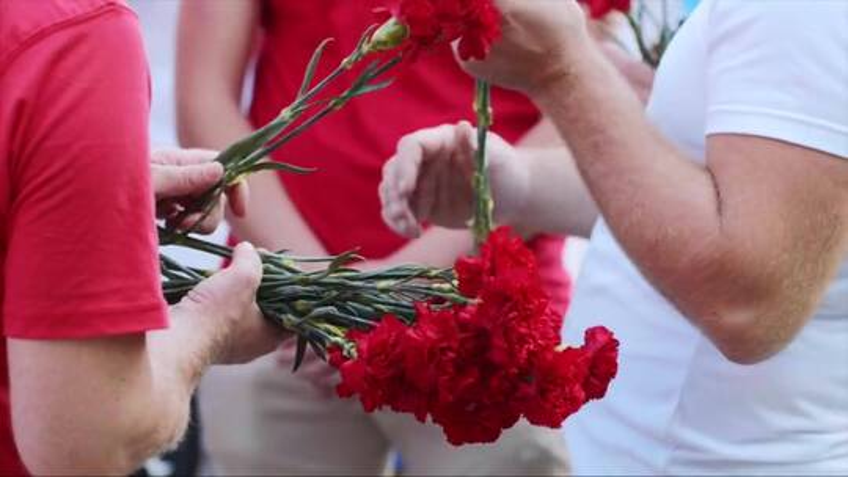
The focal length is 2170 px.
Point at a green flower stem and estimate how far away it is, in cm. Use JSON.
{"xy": [482, 167], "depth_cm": 195.7}
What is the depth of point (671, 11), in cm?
229.6
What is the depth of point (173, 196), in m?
1.713
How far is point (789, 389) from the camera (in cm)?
187.3
